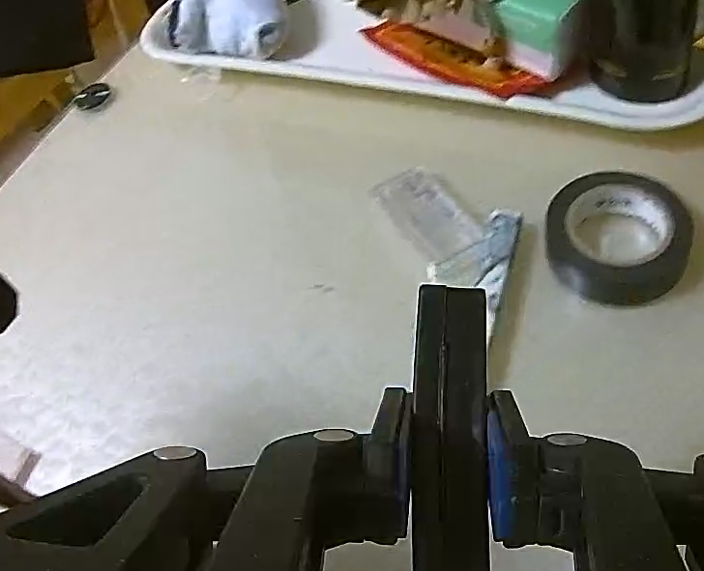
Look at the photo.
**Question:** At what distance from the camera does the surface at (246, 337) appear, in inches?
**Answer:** 13.9 inches

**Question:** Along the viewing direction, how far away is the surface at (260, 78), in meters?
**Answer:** 0.480 meters

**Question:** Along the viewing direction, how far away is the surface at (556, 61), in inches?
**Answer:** 15.3 inches

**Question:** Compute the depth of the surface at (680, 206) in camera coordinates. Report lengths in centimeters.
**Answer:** 32.2 centimeters

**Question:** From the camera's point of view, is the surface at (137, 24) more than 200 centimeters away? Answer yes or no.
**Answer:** No

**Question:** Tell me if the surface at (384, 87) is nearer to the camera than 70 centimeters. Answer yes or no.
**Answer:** Yes

